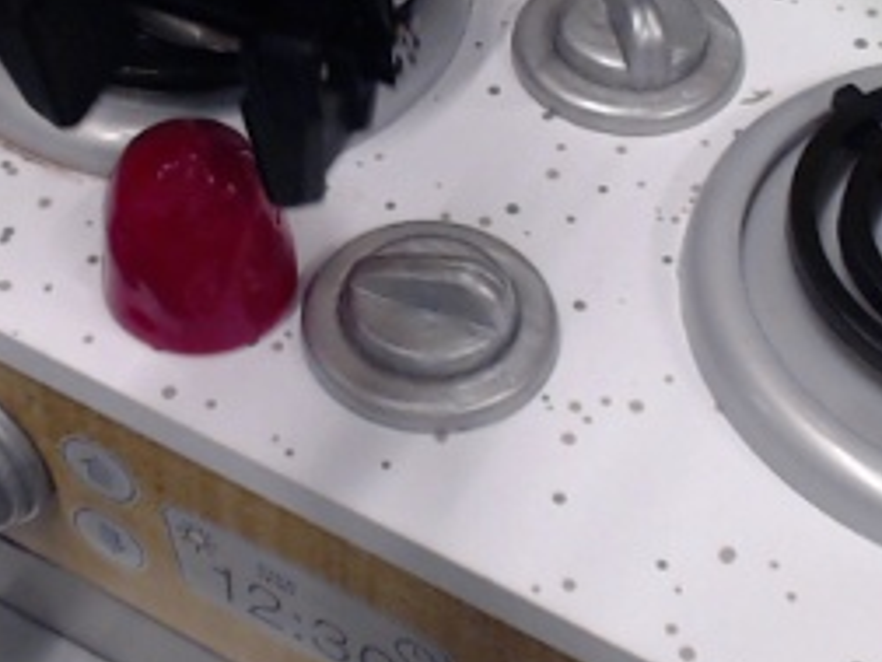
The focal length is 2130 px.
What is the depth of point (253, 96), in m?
0.378
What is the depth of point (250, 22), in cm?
37.9
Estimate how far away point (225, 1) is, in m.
0.378
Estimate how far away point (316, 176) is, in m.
0.393
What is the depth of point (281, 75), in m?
0.369
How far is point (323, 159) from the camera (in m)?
0.388
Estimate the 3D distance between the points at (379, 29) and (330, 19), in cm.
0.9
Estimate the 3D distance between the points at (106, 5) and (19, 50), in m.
0.025
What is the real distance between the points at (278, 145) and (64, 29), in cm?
5.5
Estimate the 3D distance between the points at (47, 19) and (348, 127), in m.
0.062
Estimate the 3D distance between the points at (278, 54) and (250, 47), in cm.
0.6
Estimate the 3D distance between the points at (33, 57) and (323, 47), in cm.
6.9
